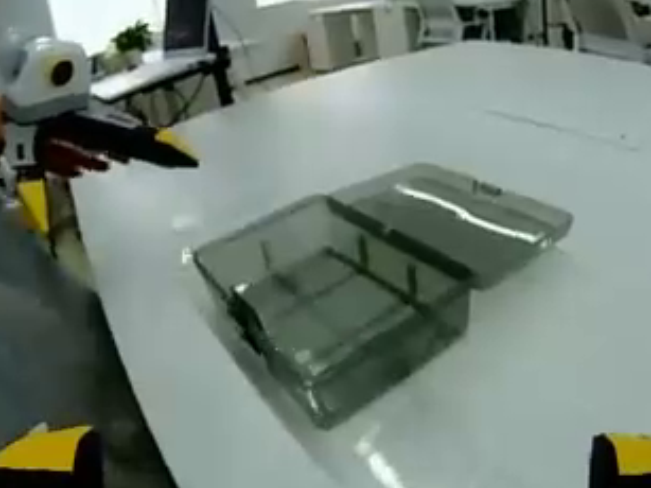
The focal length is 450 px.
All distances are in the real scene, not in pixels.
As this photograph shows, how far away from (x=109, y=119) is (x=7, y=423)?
271 millimetres

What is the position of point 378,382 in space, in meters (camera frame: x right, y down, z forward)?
(0.028, 0.074, 0.230)

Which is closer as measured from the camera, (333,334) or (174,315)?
(333,334)

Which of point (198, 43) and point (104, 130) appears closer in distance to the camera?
point (104, 130)

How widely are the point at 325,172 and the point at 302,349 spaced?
0.922ft

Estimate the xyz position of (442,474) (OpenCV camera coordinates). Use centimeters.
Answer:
(5.5, 11.1, 19.1)

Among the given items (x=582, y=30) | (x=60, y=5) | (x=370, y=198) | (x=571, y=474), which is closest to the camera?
(x=571, y=474)

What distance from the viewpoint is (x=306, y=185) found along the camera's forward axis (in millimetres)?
496

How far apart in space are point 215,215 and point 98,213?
201mm

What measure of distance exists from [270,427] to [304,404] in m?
0.03

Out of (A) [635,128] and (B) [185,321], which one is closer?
(B) [185,321]

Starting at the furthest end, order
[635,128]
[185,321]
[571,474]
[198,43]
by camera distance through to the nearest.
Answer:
1. [198,43]
2. [635,128]
3. [185,321]
4. [571,474]

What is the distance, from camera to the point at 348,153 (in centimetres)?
55.8

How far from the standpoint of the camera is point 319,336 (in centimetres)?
29.0

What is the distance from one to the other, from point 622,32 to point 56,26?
483.1cm

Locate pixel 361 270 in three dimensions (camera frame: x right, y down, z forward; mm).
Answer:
(27, 20, 342)

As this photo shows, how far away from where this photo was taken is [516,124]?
566 mm

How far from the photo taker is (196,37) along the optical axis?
94.2cm

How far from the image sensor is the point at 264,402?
0.25 metres

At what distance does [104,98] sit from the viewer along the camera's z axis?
32.42 inches

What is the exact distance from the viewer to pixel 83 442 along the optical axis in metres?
0.09

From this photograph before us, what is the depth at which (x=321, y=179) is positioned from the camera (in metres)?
0.51

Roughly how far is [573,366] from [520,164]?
0.29 metres
